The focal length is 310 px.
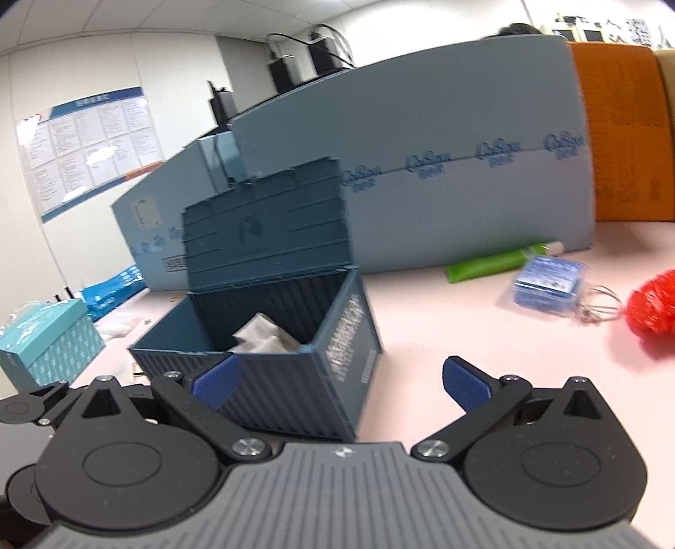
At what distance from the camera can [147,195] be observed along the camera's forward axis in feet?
1.86

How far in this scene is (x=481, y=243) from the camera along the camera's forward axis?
36.8 centimetres

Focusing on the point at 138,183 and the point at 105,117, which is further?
the point at 105,117

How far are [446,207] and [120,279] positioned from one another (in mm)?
962

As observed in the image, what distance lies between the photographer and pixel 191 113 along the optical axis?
7.905ft

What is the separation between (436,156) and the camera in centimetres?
33.7

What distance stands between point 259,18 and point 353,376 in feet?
13.04

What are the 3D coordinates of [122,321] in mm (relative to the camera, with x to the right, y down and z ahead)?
(-495, 95, 583)

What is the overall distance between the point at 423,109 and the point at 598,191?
1.017 feet

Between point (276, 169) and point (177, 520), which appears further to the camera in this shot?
point (276, 169)

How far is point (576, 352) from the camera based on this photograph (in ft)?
0.66

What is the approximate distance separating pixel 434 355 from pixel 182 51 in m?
3.45

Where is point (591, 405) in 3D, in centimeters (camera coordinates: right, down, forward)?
(7.1, 3.6, 6.2)

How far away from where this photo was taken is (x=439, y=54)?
0.27m

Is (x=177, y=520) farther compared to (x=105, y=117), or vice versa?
(x=105, y=117)

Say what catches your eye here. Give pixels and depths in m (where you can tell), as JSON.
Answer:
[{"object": "green tube", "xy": [493, 264], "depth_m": 0.348}, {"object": "teal tissue box", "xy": [46, 338]}, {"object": "dark blue ribbed storage box", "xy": [269, 380], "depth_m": 0.196}, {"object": "crumpled white cloth", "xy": [263, 335], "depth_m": 0.288}, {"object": "small blue case", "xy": [548, 285], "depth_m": 0.255}]

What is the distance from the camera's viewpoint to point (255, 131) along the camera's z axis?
15.66 inches

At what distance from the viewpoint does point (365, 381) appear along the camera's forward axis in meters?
0.24
